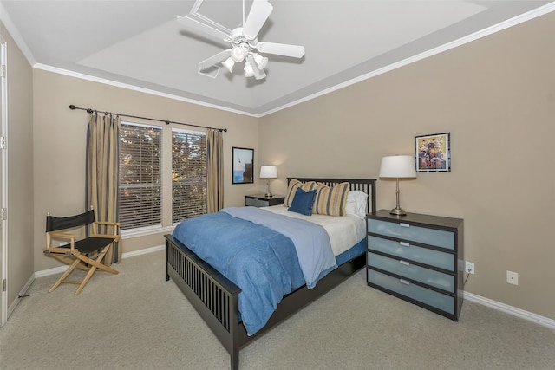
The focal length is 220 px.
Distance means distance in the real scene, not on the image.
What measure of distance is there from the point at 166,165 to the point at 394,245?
381 cm

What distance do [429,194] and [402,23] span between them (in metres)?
1.95

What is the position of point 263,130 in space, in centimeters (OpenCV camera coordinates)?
(-34, -132, 520)

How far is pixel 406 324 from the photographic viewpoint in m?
1.99

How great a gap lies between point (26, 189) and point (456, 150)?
506 centimetres

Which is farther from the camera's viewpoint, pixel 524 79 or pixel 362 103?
pixel 362 103

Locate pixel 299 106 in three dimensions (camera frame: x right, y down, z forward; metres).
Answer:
(0.44, -1.57, 4.29)

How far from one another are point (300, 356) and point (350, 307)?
32.9 inches

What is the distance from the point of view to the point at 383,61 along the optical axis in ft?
9.34

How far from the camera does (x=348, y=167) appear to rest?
3537 millimetres

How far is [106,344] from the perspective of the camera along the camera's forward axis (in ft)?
5.80

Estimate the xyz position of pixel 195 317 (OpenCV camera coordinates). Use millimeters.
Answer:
(-796, 1289, 2100)

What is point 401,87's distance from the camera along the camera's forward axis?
287 centimetres

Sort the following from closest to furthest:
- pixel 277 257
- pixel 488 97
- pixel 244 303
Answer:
pixel 244 303 → pixel 277 257 → pixel 488 97

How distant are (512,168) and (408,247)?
49.0 inches

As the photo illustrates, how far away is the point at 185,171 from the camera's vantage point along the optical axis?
4227 millimetres

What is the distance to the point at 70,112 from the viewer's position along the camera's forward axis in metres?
3.09

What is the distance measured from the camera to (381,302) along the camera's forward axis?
232 centimetres

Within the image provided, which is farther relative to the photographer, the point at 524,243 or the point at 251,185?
the point at 251,185

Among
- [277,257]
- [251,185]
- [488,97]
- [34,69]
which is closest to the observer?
[277,257]

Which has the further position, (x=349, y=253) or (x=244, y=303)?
(x=349, y=253)

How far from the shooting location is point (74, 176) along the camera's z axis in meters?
3.13

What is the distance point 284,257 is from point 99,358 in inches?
62.3
